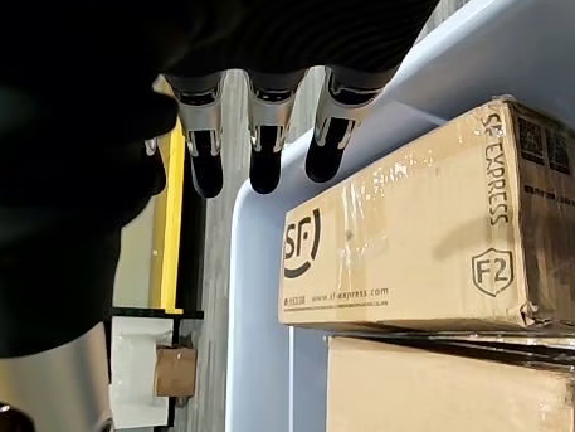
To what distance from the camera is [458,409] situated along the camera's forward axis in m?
0.278

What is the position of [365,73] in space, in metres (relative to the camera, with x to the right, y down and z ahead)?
(0.020, -0.037, 0.112)

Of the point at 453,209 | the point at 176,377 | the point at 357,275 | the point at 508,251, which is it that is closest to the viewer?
the point at 508,251

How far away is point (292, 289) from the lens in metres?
0.409

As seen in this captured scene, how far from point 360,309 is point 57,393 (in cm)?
27.7

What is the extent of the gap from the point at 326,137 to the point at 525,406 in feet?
0.684

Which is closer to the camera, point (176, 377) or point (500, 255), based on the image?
point (500, 255)

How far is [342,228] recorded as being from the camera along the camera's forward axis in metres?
0.353

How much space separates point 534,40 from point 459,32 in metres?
0.036

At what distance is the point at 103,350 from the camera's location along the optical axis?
67 millimetres

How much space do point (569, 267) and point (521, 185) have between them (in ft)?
0.177

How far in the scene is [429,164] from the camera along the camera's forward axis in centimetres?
28.4

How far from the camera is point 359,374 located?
36.8 cm

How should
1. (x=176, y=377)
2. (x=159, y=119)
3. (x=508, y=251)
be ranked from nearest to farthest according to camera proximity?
(x=159, y=119)
(x=508, y=251)
(x=176, y=377)

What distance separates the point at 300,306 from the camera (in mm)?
392

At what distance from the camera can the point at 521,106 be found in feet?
0.835

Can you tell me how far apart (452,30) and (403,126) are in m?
0.081

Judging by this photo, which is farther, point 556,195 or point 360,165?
point 360,165

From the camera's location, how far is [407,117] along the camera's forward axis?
30.1 centimetres

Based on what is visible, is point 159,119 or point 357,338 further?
point 357,338

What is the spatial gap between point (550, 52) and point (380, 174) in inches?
4.86

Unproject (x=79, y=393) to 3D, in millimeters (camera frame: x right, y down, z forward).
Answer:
(-36, 31, 64)

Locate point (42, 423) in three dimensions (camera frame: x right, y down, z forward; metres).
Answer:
(-0.042, 0.035, 0.062)
